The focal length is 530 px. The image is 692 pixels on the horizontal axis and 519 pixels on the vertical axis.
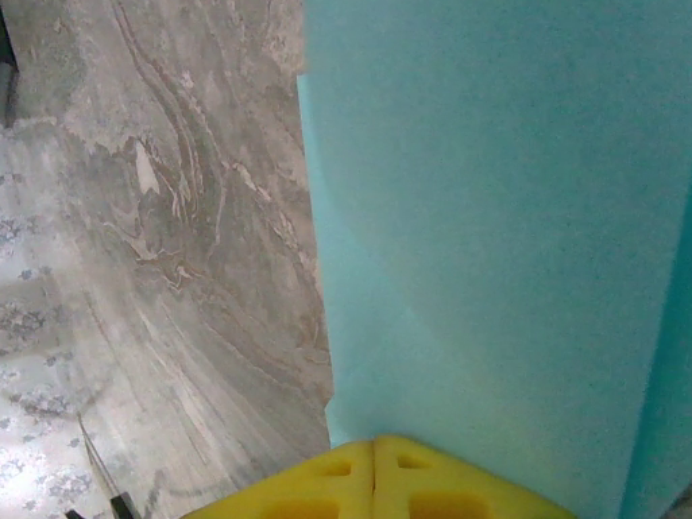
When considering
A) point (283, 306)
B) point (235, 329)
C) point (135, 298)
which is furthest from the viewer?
point (135, 298)

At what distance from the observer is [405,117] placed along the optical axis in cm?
7.0

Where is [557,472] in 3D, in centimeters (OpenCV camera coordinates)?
(2.6, 2.6, 6.2)

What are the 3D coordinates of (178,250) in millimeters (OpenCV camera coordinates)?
(-53, -3, 169)

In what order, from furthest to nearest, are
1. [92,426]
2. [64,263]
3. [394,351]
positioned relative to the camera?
[92,426], [64,263], [394,351]

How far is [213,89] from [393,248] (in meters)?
0.07

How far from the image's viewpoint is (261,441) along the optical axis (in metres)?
0.15

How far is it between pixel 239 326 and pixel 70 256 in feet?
0.93

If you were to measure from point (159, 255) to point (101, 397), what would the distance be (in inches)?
11.79

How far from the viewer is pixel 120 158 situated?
201 millimetres

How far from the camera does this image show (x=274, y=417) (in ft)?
0.45

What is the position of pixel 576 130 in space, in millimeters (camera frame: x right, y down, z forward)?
(22, -12, 50)

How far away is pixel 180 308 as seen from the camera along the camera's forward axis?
0.604ft

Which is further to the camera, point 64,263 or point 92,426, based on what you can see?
point 92,426

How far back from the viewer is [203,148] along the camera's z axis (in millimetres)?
133

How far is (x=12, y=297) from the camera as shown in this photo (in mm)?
647

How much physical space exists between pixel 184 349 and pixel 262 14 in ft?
0.44

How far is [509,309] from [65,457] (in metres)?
0.79

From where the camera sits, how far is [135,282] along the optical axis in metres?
0.23

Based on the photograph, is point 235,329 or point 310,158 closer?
point 310,158

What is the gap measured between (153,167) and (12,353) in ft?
1.99

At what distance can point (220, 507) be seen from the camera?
0.07m

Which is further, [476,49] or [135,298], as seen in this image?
[135,298]
